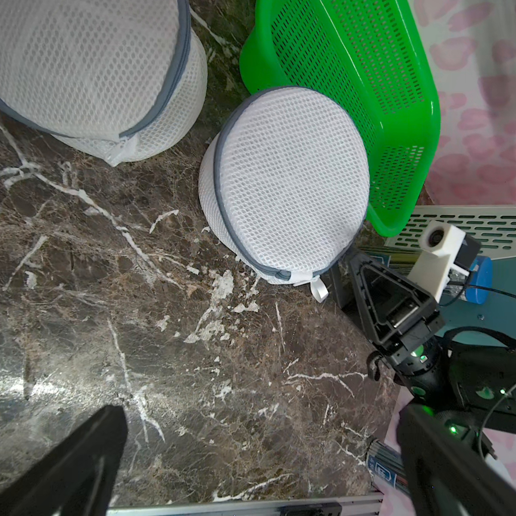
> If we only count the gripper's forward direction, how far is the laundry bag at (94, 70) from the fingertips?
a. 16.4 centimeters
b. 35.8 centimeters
a
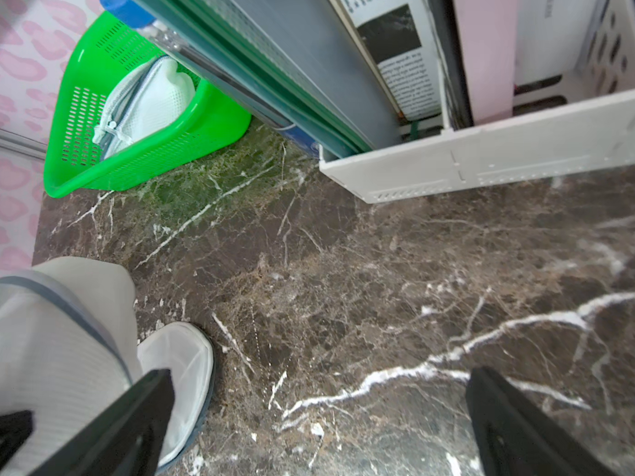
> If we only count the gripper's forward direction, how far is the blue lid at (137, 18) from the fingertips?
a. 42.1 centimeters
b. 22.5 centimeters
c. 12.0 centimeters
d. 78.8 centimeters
c
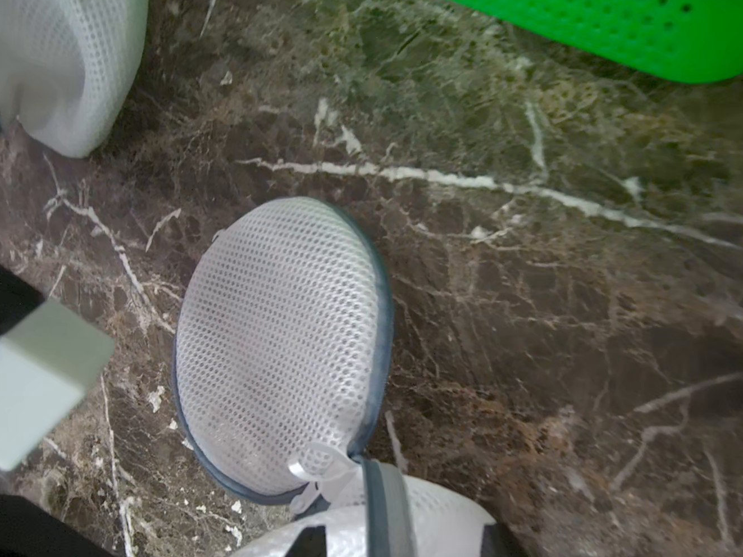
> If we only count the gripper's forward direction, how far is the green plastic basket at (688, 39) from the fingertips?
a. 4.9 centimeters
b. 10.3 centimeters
b
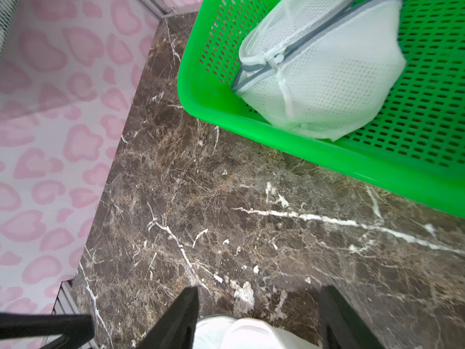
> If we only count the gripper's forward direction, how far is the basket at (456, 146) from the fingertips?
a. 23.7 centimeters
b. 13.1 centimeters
b
